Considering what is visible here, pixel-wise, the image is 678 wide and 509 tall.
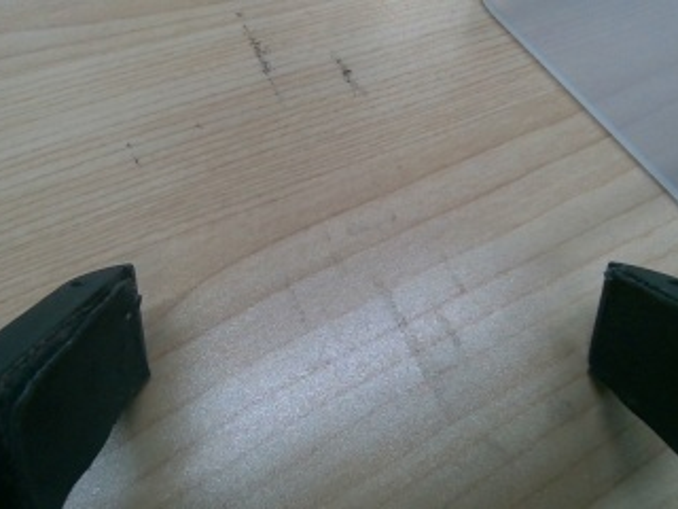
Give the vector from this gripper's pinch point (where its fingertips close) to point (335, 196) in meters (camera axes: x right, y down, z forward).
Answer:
(-0.005, -0.022, 0.001)

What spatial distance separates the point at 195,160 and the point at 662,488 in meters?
0.123

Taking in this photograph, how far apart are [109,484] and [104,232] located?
56 mm

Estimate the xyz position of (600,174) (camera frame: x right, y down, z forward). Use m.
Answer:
(0.067, -0.020, 0.120)

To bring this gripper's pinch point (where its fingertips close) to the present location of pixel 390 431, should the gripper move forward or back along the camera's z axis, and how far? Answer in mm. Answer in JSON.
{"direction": "back", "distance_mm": 23}

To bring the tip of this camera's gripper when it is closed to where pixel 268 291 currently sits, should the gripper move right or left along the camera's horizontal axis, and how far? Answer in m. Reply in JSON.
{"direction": "left", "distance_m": 0.020}

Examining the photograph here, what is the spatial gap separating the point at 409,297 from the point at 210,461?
5.3 centimetres

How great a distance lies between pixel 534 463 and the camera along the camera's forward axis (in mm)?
89

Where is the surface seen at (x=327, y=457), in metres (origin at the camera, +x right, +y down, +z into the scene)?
(-0.002, 0.039, 0.088)

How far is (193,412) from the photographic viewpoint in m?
0.091

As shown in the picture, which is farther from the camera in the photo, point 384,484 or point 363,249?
point 363,249

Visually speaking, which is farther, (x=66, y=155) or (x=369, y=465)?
(x=66, y=155)

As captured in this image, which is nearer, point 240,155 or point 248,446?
point 248,446

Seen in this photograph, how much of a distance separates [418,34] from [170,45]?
7.5cm

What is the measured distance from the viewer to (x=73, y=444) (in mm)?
62

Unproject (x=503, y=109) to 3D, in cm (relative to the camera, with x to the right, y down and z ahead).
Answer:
(4.5, -4.0, 12.9)

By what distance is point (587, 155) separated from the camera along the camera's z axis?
12.3 centimetres

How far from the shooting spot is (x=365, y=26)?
14.2 centimetres

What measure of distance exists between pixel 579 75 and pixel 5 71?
0.168 meters

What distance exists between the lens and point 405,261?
0.352 feet

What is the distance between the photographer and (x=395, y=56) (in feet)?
0.448

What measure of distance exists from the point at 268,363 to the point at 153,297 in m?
0.030

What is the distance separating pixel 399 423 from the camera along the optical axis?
3.61 inches

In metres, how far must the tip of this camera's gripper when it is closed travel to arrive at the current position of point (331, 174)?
0.029

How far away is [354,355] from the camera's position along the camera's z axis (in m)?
0.097
